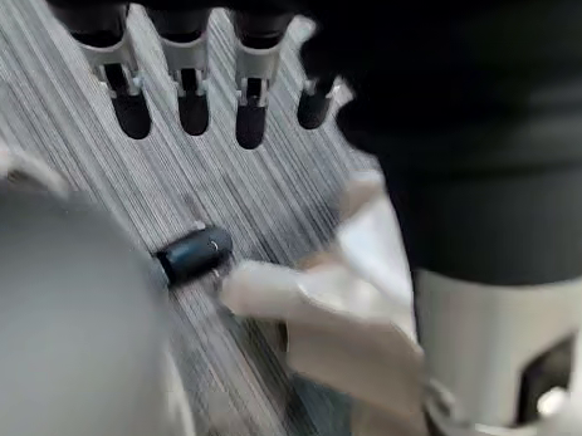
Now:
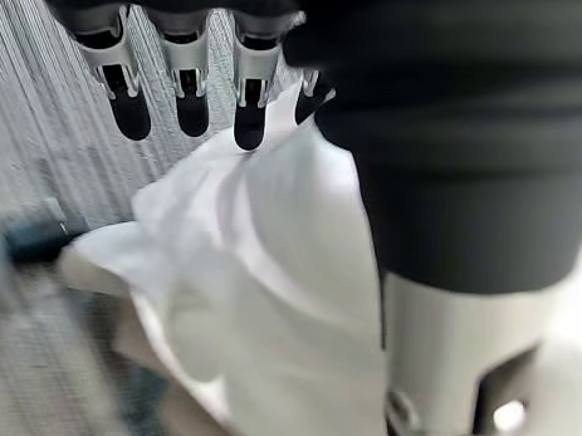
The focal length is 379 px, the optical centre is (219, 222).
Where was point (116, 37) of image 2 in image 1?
on the gripper
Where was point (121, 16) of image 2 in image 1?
on the gripper
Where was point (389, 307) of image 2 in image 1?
on the gripper
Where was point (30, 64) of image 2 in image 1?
[165, 113]
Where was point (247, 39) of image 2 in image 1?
on the gripper
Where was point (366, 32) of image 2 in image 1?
on the gripper
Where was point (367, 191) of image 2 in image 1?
on the gripper
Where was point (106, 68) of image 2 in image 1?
on the gripper
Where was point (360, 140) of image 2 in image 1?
on the gripper
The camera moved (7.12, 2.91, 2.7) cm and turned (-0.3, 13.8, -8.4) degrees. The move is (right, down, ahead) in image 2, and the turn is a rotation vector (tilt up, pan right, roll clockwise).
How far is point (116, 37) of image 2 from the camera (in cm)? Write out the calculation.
In image 1: it moves with the camera, so can't triangulate
Depth ≈ 12.6 cm
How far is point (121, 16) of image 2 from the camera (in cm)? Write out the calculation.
In image 1: it moves with the camera, so can't triangulate
Depth ≈ 11.7 cm
